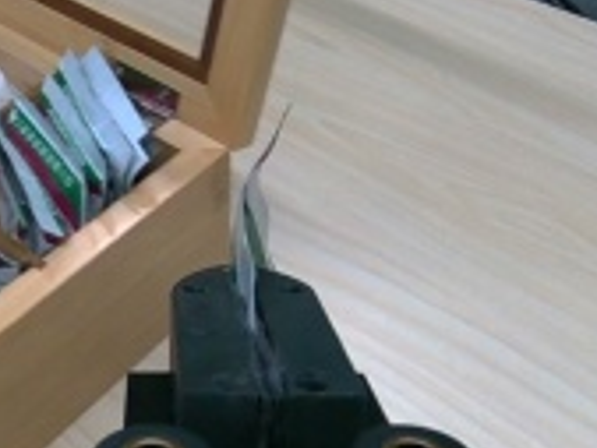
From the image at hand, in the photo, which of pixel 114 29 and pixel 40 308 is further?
pixel 114 29

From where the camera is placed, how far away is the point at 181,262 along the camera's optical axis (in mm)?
286

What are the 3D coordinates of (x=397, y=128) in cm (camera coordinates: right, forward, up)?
(4.7, 40.7, 4.8)

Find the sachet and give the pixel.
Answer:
(252,220)

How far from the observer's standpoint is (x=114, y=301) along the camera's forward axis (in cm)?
26.0

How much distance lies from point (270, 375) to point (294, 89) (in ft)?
1.15

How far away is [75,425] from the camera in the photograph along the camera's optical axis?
0.28 metres

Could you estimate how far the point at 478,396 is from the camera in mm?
301

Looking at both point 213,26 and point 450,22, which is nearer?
point 213,26

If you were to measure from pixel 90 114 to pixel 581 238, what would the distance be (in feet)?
0.73

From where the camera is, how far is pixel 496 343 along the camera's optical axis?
0.32 meters

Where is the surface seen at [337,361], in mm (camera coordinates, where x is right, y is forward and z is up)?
(4, 86, -15)

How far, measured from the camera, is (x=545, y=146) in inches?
15.94

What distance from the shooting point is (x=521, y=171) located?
39.0cm

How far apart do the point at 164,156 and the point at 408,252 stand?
0.409 feet

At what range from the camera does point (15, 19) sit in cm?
31.9

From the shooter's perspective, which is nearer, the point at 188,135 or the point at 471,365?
the point at 188,135

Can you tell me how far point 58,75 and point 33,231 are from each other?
0.07m
